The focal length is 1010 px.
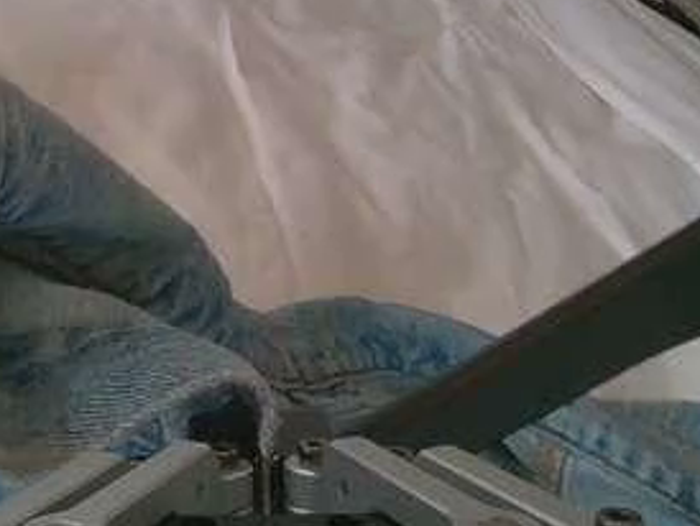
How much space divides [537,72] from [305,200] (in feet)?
2.198

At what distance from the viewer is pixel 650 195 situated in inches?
39.24

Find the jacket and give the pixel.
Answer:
(11, 261)

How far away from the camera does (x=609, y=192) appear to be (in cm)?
95.1

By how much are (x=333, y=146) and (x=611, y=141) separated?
0.481 meters

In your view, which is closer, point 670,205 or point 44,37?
point 44,37

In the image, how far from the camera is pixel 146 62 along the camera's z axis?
0.620 meters

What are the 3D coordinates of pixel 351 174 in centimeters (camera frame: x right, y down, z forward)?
(0.0, -5.9, 67.1)

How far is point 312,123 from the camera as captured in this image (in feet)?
2.296

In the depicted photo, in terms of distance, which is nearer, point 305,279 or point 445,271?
point 305,279

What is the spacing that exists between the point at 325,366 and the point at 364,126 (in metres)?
0.390

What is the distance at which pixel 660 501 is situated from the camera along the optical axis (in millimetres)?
391

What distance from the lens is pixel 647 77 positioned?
1.287 metres

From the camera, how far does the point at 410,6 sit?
113.4 cm

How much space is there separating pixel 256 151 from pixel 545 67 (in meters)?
0.709

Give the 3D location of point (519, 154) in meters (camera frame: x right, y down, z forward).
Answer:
(0.148, -0.098, 0.926)

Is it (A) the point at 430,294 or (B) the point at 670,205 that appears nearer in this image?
(A) the point at 430,294

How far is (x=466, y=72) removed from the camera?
104.2 centimetres
